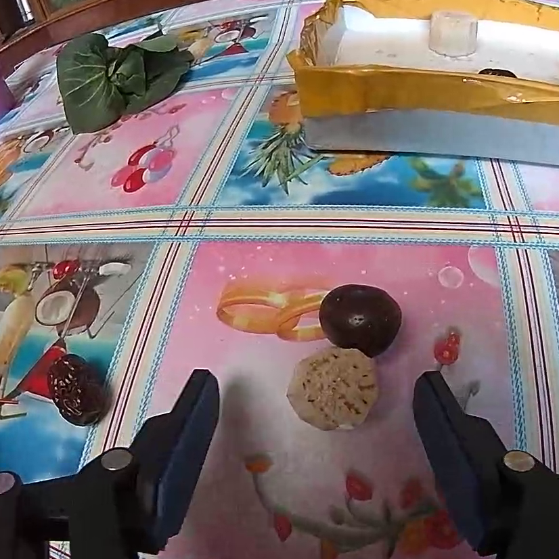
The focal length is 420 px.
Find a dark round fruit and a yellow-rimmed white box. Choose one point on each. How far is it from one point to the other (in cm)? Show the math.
Dark round fruit: pixel (359, 317), depth ≈ 12.0 cm
Yellow-rimmed white box: pixel (374, 88), depth ≈ 16.4 cm
Difference across the image ≈ 9.2 cm
Depth difference = 16.4 - 12.0 = 4.4 cm
Total distance = √(difference across the image² + depth difference²) = √(9.2² + 4.4²) = 10.2 cm
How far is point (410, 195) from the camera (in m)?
0.178
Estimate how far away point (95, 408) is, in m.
0.127
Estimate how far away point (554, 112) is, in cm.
15.1
